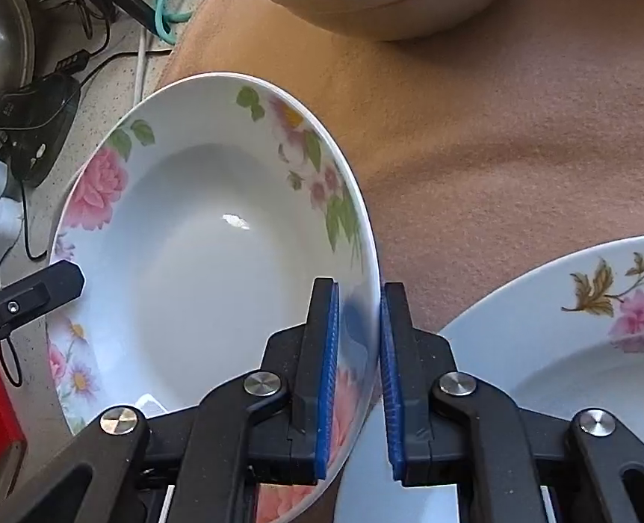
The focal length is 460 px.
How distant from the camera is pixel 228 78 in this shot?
0.154 m

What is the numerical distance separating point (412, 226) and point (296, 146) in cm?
6.2

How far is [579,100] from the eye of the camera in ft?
0.490

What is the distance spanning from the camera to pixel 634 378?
4.78 inches

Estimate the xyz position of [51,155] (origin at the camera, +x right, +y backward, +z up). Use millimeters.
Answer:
(-276, -402, 95)

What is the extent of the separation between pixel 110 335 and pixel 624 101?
9.65 inches

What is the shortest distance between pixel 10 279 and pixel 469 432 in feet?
1.623

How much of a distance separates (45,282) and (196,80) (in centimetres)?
11.6

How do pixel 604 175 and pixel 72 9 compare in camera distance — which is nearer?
pixel 604 175

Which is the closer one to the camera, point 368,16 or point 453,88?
point 368,16

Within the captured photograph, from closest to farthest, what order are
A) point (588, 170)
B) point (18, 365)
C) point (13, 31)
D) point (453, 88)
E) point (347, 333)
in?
point (347, 333) < point (588, 170) < point (453, 88) < point (18, 365) < point (13, 31)

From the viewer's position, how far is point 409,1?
134 mm

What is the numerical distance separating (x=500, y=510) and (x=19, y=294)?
19.7cm

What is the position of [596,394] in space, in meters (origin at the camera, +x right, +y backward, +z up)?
(0.087, -0.128, -0.048)

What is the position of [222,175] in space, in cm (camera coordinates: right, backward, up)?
(-4.0, -18.0, 3.4)

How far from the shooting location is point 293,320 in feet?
0.520

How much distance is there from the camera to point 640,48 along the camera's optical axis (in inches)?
5.40

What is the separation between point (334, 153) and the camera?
4.98 inches

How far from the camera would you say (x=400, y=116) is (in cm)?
18.9

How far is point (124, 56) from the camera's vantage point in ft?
1.242

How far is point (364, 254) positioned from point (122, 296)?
140mm

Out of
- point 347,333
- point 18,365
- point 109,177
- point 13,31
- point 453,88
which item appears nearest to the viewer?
point 347,333

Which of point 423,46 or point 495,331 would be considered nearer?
point 495,331
